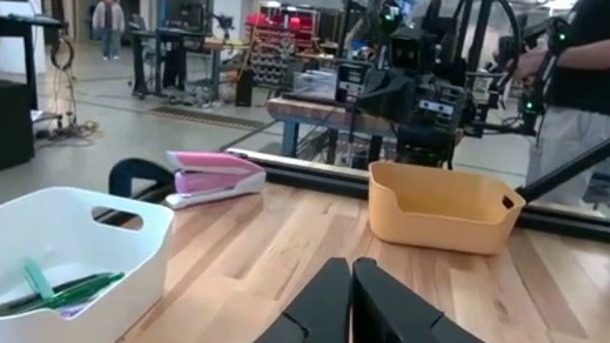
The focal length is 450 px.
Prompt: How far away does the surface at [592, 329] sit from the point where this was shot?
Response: Relative to the camera, the surface at [592, 329] sits at a depth of 44.1 cm.

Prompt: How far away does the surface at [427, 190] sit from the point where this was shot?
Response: Relative to the camera, the surface at [427, 190] sits at a depth of 69.1 cm.

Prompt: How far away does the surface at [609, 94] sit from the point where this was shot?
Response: Relative to the camera, the surface at [609, 94] sits at a depth of 130.1 cm.

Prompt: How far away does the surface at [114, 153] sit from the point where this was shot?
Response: Relative to the camera, the surface at [114, 153] sits at a depth of 368.0 cm.

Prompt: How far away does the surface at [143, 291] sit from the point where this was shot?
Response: Relative to the camera, the surface at [143, 291] sits at a depth of 37.9 cm.

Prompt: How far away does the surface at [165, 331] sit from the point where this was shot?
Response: Relative to the camera, the surface at [165, 331] sits at a depth of 37.0 cm.

